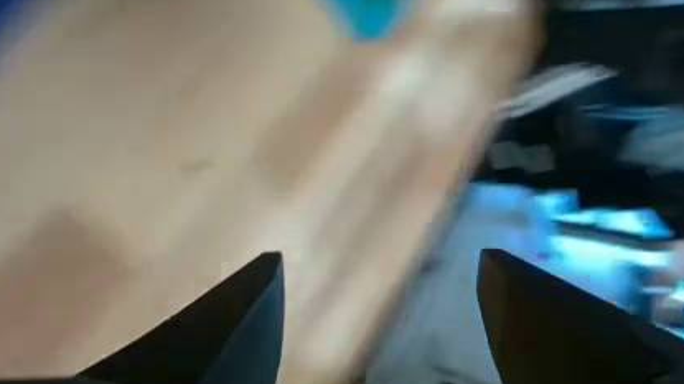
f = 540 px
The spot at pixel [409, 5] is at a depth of 0.37 m.
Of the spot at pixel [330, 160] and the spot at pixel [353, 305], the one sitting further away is the spot at pixel [353, 305].
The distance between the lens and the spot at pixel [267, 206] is 0.29 m.
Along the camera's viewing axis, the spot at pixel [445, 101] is 0.45 m out.
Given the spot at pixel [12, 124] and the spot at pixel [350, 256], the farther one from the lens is the spot at pixel [350, 256].
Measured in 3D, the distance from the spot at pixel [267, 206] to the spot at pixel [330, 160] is 0.06 m.
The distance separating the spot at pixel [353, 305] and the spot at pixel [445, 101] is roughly 0.19 m.
